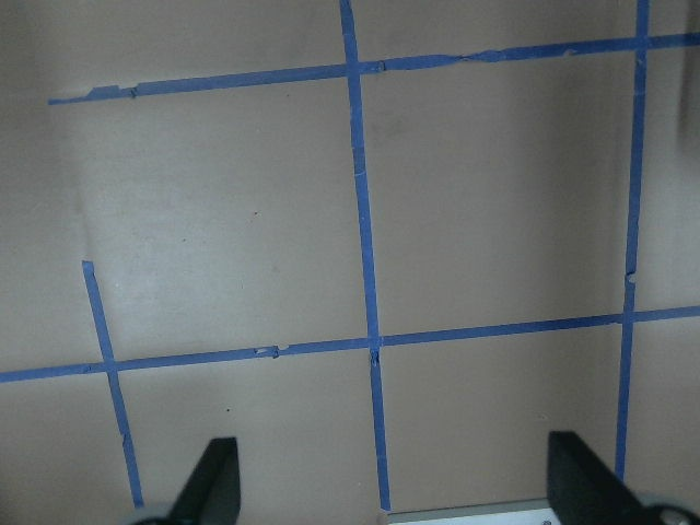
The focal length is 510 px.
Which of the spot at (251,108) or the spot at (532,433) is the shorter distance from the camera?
The spot at (251,108)
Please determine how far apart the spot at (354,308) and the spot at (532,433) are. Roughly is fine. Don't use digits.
Two hundred twenty millimetres
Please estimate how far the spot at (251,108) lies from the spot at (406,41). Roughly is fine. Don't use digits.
One hundred thirty-seven millimetres
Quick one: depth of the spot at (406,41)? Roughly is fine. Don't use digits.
Four hundred ten millimetres
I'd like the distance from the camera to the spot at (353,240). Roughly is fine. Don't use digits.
Four hundred fifty millimetres
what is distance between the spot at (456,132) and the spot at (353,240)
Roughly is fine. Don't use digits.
One hundred twenty-six millimetres
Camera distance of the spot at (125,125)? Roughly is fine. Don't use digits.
Four hundred twenty millimetres
